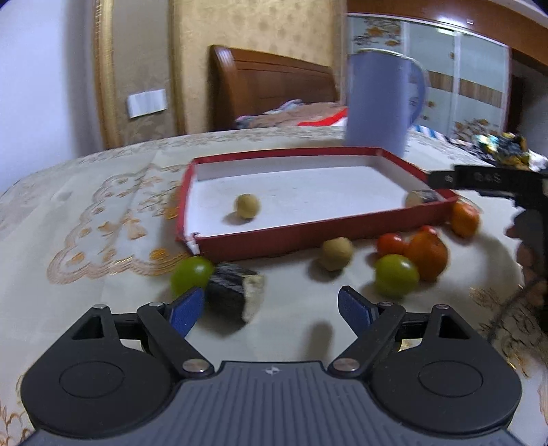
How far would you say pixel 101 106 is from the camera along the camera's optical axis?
26.43 inches

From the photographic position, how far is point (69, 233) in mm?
247

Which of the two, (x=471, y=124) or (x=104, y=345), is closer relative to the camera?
(x=104, y=345)

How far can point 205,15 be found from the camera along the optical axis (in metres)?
0.932

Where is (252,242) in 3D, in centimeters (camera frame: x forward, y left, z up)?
(20.3, 1.5, -1.2)

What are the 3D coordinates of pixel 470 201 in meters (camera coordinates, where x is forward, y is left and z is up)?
(0.326, -0.327, 0.042)

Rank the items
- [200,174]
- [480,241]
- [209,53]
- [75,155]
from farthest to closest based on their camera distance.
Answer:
[209,53] → [75,155] → [200,174] → [480,241]

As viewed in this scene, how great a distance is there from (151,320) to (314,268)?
0.152 m

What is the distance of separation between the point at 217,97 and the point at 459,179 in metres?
1.270

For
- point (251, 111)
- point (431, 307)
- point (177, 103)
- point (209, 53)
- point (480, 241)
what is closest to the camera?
point (431, 307)

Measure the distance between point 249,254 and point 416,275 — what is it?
0.134 meters

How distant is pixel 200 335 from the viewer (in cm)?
15.3

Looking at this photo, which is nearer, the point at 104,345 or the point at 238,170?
the point at 104,345

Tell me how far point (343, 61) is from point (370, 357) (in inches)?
138.70

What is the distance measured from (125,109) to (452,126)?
3.716 m

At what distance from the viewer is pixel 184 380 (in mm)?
53

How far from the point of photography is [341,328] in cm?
15.8

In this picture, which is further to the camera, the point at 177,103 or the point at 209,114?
the point at 209,114

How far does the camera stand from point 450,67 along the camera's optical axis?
2287mm

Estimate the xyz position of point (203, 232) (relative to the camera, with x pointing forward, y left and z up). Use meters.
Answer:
(0.250, 0.068, -0.004)

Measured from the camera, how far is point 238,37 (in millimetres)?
1189

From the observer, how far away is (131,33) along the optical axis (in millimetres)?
641

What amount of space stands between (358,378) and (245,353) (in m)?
0.103
